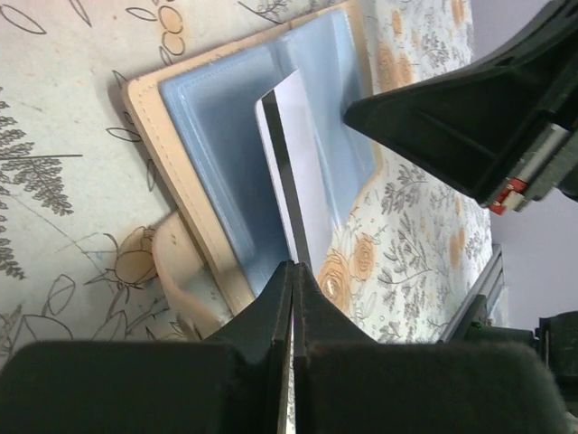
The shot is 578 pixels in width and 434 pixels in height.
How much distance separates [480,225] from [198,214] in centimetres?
51.2

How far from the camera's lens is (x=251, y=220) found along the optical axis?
0.491 feet

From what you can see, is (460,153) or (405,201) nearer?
(460,153)

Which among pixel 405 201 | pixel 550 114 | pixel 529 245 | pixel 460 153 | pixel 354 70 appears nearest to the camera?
pixel 550 114

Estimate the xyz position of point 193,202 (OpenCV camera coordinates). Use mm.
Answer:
(-31, -5, 130)

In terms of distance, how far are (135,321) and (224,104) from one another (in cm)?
7.9

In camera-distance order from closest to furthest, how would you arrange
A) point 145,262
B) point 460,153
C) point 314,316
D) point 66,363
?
point 66,363 < point 314,316 < point 145,262 < point 460,153

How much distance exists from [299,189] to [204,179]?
1.62 inches

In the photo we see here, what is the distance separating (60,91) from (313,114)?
11.0 centimetres

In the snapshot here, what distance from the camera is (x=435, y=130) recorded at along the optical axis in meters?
0.20

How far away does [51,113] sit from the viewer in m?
0.10

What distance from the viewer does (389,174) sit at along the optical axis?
0.931 ft

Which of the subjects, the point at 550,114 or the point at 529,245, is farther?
the point at 529,245

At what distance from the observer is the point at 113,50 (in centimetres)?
11.7

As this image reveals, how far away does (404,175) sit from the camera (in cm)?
30.6

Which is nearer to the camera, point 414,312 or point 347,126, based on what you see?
point 347,126

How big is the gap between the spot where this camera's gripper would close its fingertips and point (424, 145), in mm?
109

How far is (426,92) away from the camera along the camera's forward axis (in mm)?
198

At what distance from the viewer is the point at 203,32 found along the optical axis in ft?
0.48

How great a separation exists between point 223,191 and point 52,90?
0.06 metres

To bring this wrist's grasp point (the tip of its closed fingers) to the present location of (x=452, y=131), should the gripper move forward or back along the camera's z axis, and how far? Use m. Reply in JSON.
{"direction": "forward", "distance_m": 0.050}

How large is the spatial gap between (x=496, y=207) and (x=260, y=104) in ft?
0.45

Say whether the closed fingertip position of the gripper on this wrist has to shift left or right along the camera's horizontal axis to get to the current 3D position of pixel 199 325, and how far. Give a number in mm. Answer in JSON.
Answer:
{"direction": "left", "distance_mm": 31}

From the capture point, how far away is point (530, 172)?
184 millimetres

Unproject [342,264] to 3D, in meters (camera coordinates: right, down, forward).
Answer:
(0.031, 0.027, 0.221)

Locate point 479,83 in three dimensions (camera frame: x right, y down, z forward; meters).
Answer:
(0.095, -0.066, 0.190)

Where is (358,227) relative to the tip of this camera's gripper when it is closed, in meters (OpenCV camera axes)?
(0.041, -0.014, 0.090)
